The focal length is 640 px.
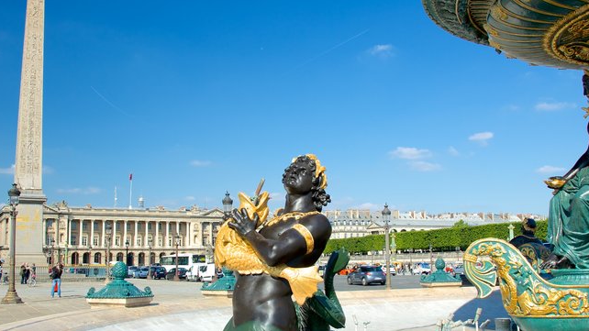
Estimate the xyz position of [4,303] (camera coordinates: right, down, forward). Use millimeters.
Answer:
(-8279, 3926, 18064)

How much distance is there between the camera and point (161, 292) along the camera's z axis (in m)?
25.7

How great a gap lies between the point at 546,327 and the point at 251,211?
5282 millimetres

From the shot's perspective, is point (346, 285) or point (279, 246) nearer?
point (279, 246)

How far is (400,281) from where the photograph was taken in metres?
41.5

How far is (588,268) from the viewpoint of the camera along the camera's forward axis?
8.59 metres

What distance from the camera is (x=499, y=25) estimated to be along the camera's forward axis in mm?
10454

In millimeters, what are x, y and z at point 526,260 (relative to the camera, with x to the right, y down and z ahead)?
(3044, 1259, 8491)

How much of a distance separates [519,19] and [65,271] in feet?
182

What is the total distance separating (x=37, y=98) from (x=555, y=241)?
36884 mm

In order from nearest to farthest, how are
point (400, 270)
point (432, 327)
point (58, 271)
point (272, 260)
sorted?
1. point (272, 260)
2. point (432, 327)
3. point (58, 271)
4. point (400, 270)

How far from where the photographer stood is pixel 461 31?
12173 millimetres

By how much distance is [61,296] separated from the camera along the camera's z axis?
23.9 metres

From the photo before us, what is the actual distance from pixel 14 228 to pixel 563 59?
18.1 metres

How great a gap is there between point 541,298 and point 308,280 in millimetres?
4891

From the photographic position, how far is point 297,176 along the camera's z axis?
16.2 ft

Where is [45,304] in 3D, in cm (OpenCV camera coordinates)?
(-659, 369, 1678)

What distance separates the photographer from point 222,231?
4.75 m

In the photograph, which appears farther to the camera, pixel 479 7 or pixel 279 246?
pixel 479 7

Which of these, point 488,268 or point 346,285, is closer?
point 488,268

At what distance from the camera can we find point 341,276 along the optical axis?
57208 millimetres

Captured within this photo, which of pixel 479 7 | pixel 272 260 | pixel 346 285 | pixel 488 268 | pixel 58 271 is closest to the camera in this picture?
pixel 272 260

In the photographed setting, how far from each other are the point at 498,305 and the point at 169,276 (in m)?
47.2
